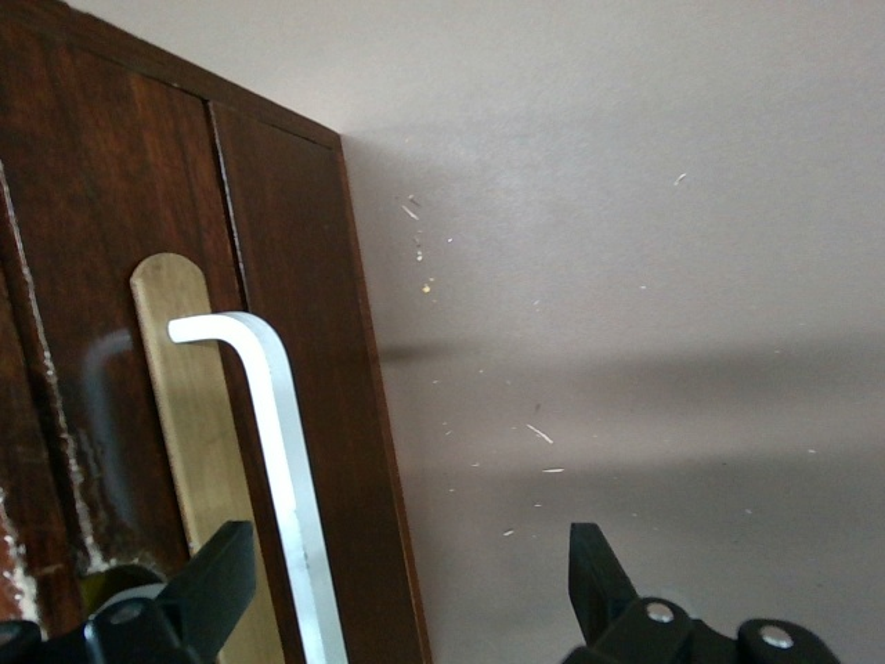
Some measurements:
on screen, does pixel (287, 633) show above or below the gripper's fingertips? Below.
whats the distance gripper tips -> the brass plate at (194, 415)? 77 mm.
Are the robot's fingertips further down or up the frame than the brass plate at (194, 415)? Down.
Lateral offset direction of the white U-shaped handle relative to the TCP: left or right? Left.
